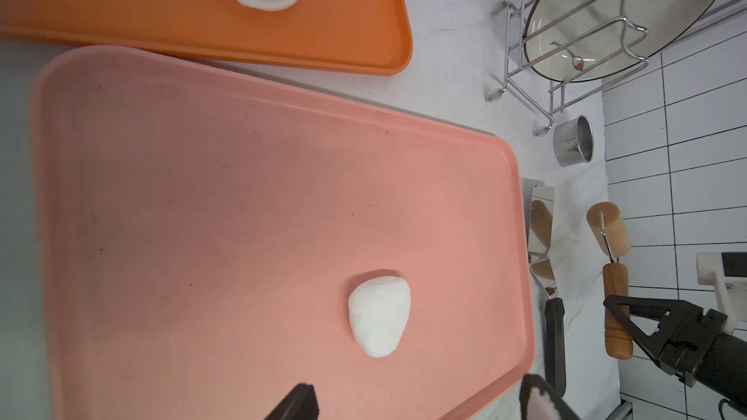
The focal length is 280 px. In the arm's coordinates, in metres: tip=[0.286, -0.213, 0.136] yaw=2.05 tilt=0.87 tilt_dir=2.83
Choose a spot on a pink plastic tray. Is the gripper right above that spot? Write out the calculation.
Pink plastic tray: pixel (230, 194)
Spot straight below the gripper: (287, 328)
Offset right in the picture ≈ -0.038 m
Offset up in the picture ≈ 0.082 m
Picture right, in the arm's axes = (cos(yaw), sin(yaw)) = (cos(2.05), sin(2.05)) = (-0.461, 0.887)
Picture up, in the arm's axes = (-sin(yaw), cos(yaw)) = (-0.887, -0.461)
Move = offset right * picture right + offset up * picture up = -0.038 * (-0.461, 0.887) + 0.082 * (-0.887, -0.461) = (-0.055, -0.072) m
Goal = tip + move = (0.286, -0.213) + (-0.055, -0.072) = (0.231, -0.285) m
Length of the move = sqrt((-0.055)^2 + (-0.072)^2) = 0.091 m
Lined up (within 0.02 m)? 0.091 >= 0.02, so no
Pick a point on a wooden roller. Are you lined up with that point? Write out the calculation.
Wooden roller: pixel (614, 271)
Spot straight below the gripper: (287, 328)
Offset right in the picture ≈ 0.396 m
Offset up in the picture ≈ 0.030 m
Picture right, in the arm's axes = (cos(yaw), sin(yaw)) = (cos(2.05), sin(2.05)) = (-0.461, 0.887)
Picture up, in the arm's axes = (-sin(yaw), cos(yaw)) = (-0.887, -0.461)
Move = offset right * picture right + offset up * picture up = 0.396 * (-0.461, 0.887) + 0.030 * (-0.887, -0.461) = (-0.209, 0.337) m
Goal = tip + move = (0.286, -0.213) + (-0.209, 0.337) = (0.077, 0.124) m
Length of the move = sqrt((-0.209)^2 + 0.337^2) = 0.397 m
Lined up (within 0.02 m)? 0.397 >= 0.02, so no
